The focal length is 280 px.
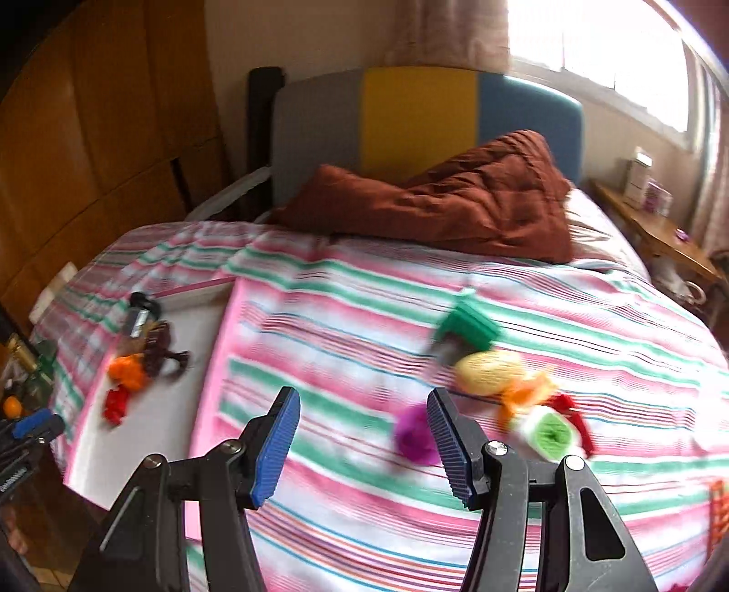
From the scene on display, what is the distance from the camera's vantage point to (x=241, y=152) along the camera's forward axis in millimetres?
1221

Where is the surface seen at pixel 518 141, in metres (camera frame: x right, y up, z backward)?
(0.337, 0.382, -0.445)

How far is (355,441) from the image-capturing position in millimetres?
212

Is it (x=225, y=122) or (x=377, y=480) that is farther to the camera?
(x=225, y=122)

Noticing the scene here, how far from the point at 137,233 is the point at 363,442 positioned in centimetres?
91.9

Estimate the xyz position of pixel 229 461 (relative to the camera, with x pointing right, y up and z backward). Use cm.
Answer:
(-3.9, -4.2, -6.7)

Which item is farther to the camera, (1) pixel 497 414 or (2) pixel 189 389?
(2) pixel 189 389

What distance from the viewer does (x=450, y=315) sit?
265mm

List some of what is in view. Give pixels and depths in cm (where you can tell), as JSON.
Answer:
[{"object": "yellow toy", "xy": [490, 371], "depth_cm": 22.6}, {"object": "brown quilt", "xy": [455, 205], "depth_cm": 36.7}, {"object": "green toy", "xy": [468, 325], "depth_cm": 26.1}, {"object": "purple toy", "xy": [413, 433], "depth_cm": 21.2}, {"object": "green-and-white toy", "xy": [549, 433], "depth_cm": 16.3}, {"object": "wooden side table", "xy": [656, 228]}]

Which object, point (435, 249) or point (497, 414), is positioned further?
point (435, 249)

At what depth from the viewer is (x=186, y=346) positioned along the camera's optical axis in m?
0.287

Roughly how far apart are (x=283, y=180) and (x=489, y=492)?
114.5 cm

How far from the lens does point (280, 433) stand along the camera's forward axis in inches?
3.61

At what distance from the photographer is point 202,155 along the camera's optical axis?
1084mm

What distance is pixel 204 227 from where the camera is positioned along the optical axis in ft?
1.764

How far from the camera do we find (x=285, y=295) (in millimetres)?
354

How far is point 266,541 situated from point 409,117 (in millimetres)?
1009

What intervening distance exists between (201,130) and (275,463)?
5.221ft
